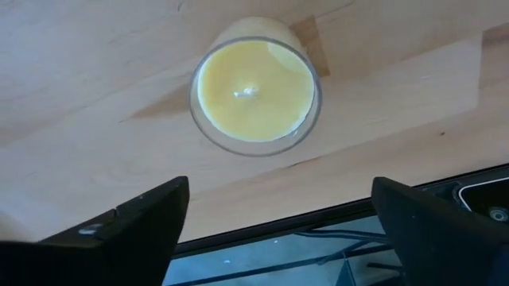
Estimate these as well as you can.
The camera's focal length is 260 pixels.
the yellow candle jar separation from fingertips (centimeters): 4.1
